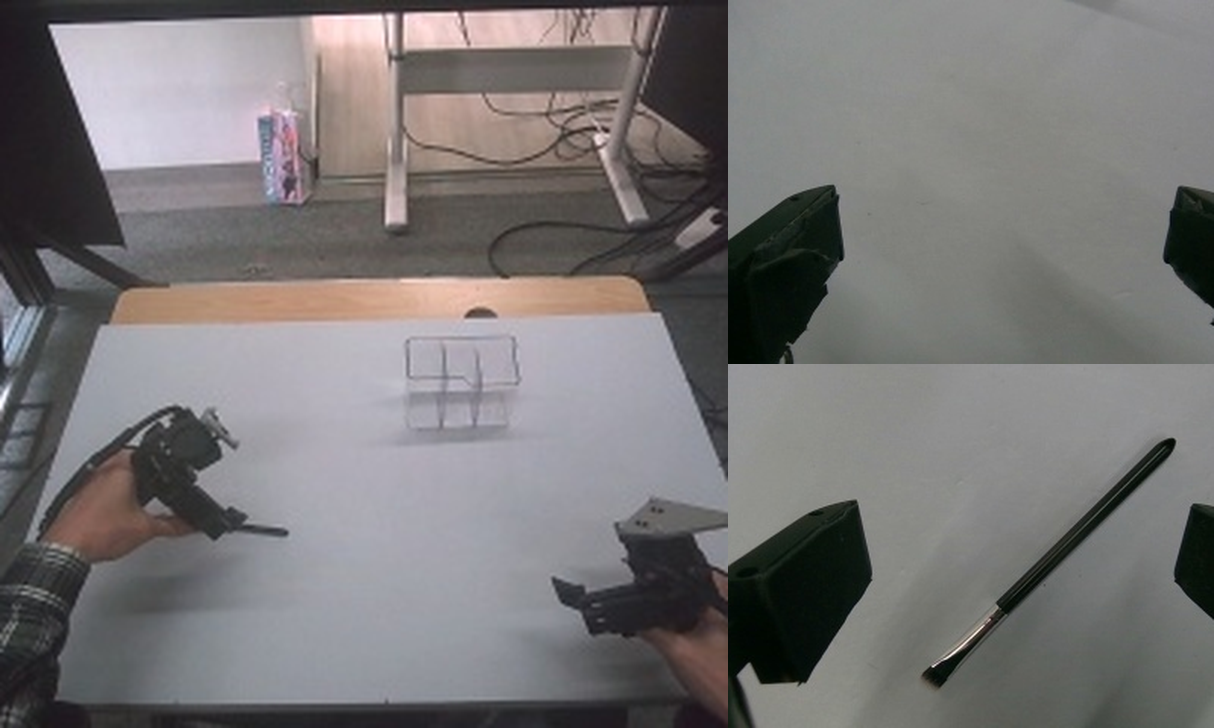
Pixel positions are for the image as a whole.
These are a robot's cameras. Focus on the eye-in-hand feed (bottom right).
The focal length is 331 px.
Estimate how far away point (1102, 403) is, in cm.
14.2
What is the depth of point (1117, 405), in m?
0.142
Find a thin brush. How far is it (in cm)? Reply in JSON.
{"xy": [1062, 549], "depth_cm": 14.2}
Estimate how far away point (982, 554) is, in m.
0.144
